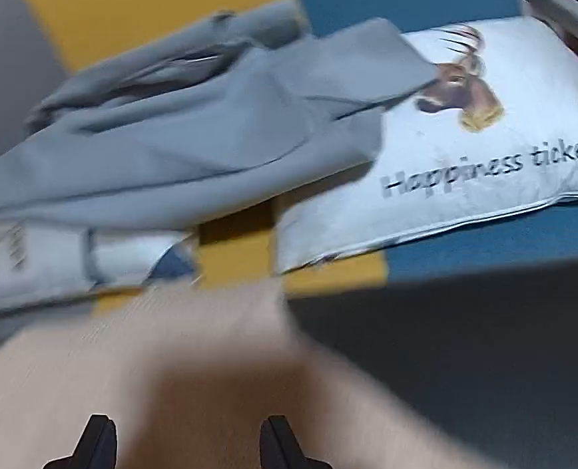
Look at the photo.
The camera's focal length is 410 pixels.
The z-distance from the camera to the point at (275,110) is 46.8 centimeters.
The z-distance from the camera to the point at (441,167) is 40.7 centimeters.
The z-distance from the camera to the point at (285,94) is 47.7 centimeters.
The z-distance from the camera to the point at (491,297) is 21.0 centimeters.
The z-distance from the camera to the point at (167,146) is 47.4 centimeters.
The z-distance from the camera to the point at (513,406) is 16.9 centimeters.
